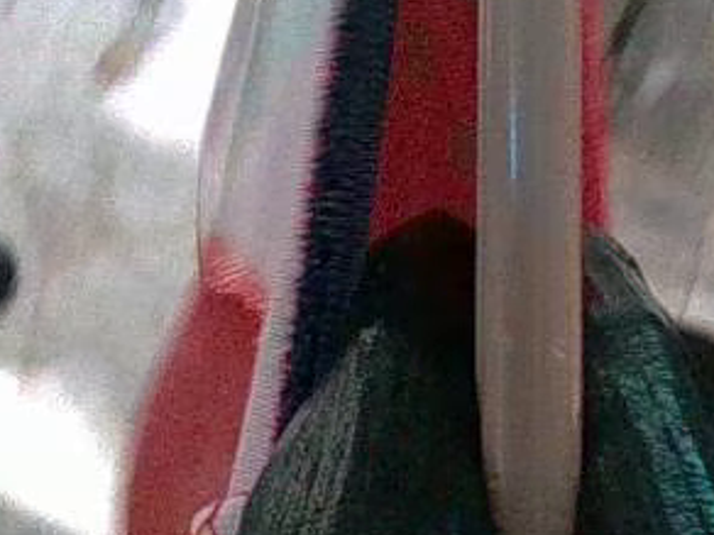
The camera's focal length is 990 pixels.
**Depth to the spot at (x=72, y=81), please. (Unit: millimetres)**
839 millimeters or so.

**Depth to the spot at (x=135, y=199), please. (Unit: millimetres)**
844 millimeters or so.

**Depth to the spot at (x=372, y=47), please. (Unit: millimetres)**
95 millimeters or so.

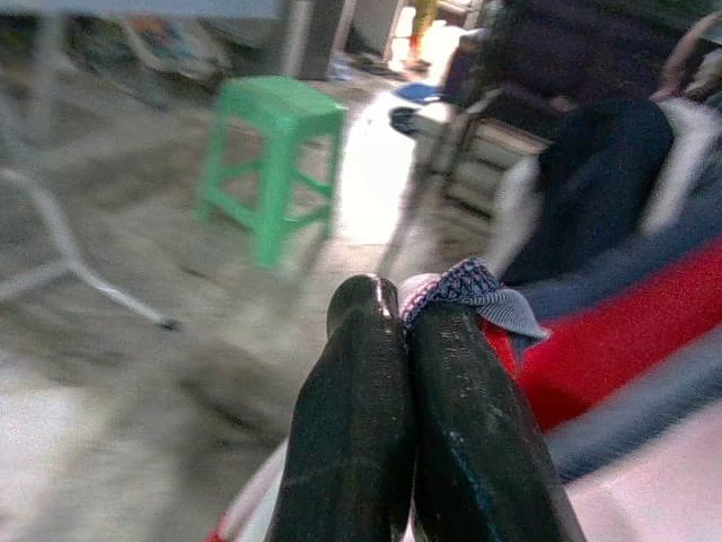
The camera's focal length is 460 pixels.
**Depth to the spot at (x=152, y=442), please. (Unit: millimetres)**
832 millimeters or so.

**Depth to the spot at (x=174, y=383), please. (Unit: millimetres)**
910 millimeters or so.

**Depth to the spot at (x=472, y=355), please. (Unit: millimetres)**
68 millimeters or so.

